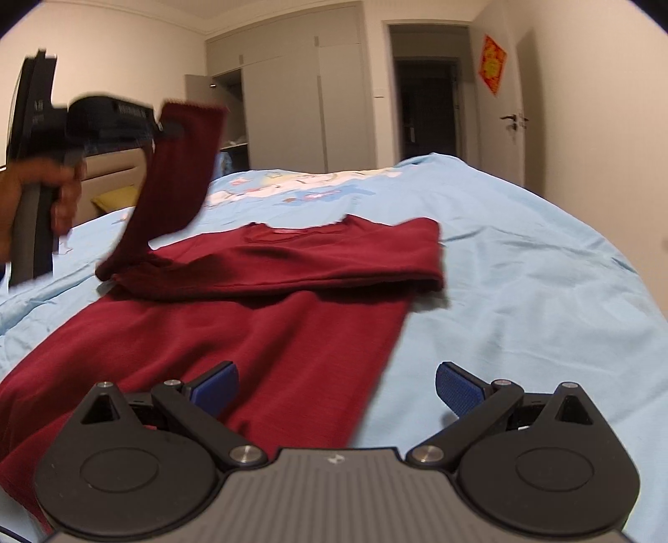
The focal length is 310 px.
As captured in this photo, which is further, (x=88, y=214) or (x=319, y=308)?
(x=88, y=214)

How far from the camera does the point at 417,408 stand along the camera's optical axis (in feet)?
0.54

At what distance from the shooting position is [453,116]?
3.71 meters

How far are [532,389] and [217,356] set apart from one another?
8.34 inches

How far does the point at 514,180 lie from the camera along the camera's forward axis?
6.272 ft

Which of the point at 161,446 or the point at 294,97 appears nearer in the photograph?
the point at 161,446

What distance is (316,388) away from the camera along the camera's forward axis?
0.590 ft

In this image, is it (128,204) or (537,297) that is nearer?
(537,297)

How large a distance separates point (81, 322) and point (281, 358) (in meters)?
0.27

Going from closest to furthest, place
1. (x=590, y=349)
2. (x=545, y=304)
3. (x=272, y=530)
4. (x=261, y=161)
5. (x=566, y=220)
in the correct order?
(x=272, y=530), (x=590, y=349), (x=545, y=304), (x=566, y=220), (x=261, y=161)

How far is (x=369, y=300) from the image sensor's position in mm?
262

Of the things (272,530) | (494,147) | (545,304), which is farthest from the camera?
(494,147)

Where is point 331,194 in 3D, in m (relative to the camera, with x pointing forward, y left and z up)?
(0.847, 0.023, 0.271)

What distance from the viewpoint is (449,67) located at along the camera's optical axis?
10.968 feet

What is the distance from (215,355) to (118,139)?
0.624ft

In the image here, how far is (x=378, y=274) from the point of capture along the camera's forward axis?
25.8 cm

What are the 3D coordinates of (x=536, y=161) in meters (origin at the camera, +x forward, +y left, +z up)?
(2.113, -1.715, 1.118)

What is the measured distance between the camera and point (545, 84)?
1602mm

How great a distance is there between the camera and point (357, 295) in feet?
0.89

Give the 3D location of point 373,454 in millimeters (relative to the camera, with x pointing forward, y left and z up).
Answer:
(61, -7, -36)

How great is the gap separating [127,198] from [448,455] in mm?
2211

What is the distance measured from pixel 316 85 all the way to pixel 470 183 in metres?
2.55

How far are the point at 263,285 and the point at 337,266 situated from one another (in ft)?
0.23
